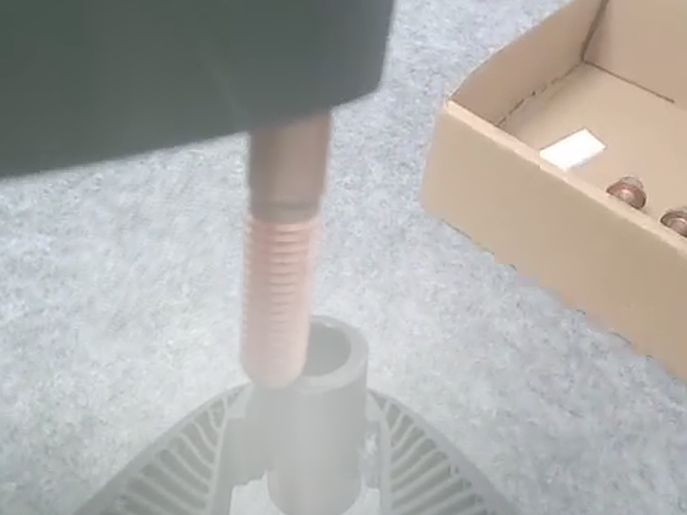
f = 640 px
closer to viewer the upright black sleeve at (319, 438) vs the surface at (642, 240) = The upright black sleeve at (319, 438)
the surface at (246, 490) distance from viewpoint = 0.256 m
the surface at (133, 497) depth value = 0.088 m
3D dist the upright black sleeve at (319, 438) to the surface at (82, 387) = 0.202 m
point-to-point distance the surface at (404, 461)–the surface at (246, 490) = 0.172 m
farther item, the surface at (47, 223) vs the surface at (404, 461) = The surface at (47, 223)
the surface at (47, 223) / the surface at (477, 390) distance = 0.229 m
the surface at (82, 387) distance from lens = 0.278 m
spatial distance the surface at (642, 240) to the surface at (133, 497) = 0.238 m
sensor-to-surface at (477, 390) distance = 0.288 m
